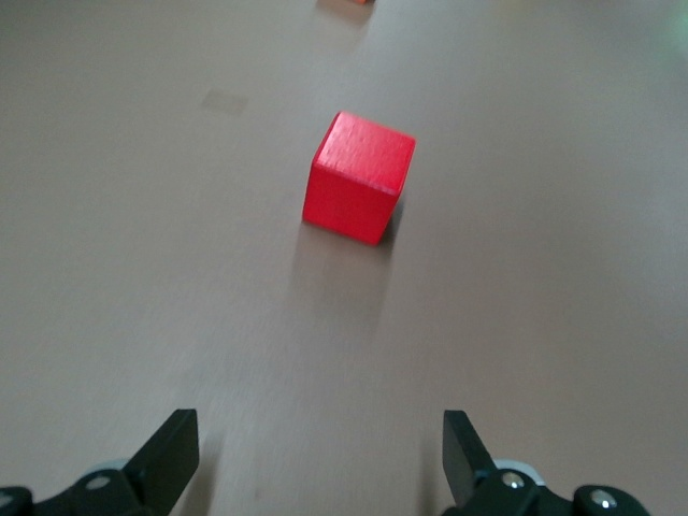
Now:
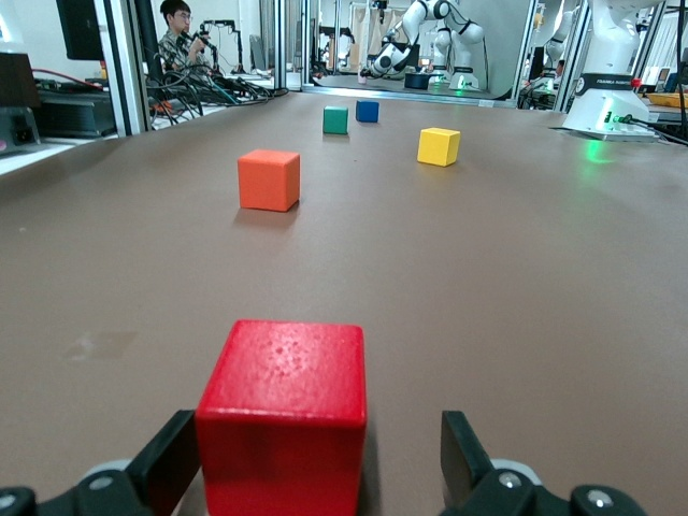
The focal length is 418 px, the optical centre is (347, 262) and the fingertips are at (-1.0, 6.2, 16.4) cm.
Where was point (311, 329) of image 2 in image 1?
[383, 131]
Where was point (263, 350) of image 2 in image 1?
[352, 136]
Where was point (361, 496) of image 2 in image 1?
[384, 234]
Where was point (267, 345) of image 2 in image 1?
[354, 133]
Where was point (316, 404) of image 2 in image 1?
[375, 176]
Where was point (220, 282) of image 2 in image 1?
[305, 68]
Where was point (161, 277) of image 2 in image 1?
[259, 52]
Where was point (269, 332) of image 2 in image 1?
[356, 125]
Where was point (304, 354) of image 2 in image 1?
[375, 145]
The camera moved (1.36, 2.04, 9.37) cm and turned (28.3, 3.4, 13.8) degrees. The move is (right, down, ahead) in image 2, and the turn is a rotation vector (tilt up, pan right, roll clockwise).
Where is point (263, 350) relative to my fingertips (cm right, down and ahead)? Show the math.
In image 1: (352, 136)
Lens distortion: small
Without the rotation = (352, 136) rotated by (-28.3, -3.4, -13.8) degrees = (322, 351)
Shift in x = 322 − 263 = 59 px
Pixels from centre = 322 − 347 = -25 px
Depth = (focal length × move right − pixels from centre × move ahead) ÷ shift = (418 × 1.36 − (-25) × 9.37) ÷ 59 = (568.48 − (-234.25)) ÷ 59 = 802.73 ÷ 59 = 13.6 cm
Right of the camera = (x − centre x) × depth ÷ focal length = (263 − 347) × 13.6 ÷ 418 = -2.7 cm
Down from the camera = (y − centre y) × depth ÷ focal length = (350 − 262) × 13.6 ÷ 418 = 2.9 cm
Offset = (right, down, depth) − fingertips = (-2.7, 2.9, 13.6) − (-1.0, 6.2, 16.4) = (-1.7, -3.3, -2.8) cm
Between the fingers? no
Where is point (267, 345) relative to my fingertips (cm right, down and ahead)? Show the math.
In image 1: (354, 133)
Lens distortion: small
Without the rotation = (354, 133) rotated by (-28.3, -3.4, -13.8) degrees = (324, 347)
Shift in x = 324 − 267 = 57 px
Pixels from centre = 324 − 347 = -23 px
Depth = (focal length × move right − pixels from centre × move ahead) ÷ shift = (418 × 1.36 − (-23) × 9.37) ÷ 57 = (568.48 − (-215.51)) ÷ 57 = 783.99 ÷ 57 = 13.8 cm
Right of the camera = (x − centre x) × depth ÷ focal length = (267 − 347) × 13.8 ÷ 418 = -2.6 cm
Down from the camera = (y − centre y) × depth ÷ focal length = (345 − 262) × 13.8 ÷ 418 = 2.7 cm
Offset = (right, down, depth) − fingertips = (-2.6, 2.7, 13.8) − (-1.0, 6.2, 16.4) = (-1.6, -3.5, -2.6) cm
Between the fingers? no
